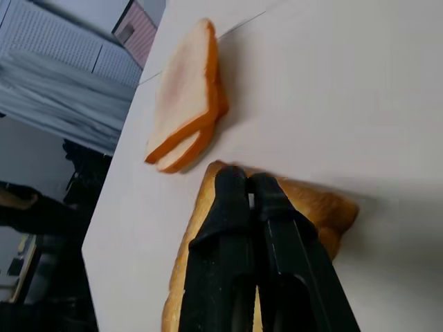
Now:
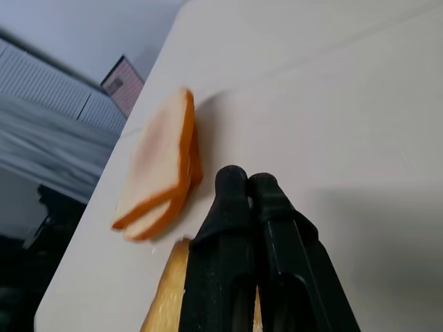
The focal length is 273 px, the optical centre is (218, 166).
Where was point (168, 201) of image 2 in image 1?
[197, 132]
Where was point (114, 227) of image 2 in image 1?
[147, 161]
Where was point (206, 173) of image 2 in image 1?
[232, 105]
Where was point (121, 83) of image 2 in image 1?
[133, 29]
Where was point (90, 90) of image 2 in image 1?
[101, 41]
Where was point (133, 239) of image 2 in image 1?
[166, 172]
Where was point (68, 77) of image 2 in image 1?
[78, 28]
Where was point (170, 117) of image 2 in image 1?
[193, 49]
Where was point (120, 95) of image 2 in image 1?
[133, 43]
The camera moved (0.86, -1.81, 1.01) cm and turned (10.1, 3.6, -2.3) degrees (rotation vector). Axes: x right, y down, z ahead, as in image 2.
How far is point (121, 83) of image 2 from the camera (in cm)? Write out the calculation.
Same point in image 1: (133, 29)
Lens distortion: small
Corrected for the turn = (133, 29) rotated by (-10.1, -3.6, 2.3) degrees = (125, 79)
Parallax in x = 125 - 121 = 4 px, too small to triangulate
Estimated depth ~ 95.1 cm
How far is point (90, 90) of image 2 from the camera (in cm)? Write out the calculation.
Same point in image 1: (101, 41)
Lens distortion: small
Corrected for the turn = (101, 41) rotated by (-10.1, -3.6, 2.3) degrees = (92, 88)
Parallax in x = 92 - 90 = 2 px, too small to triangulate
Estimated depth ~ 125.6 cm
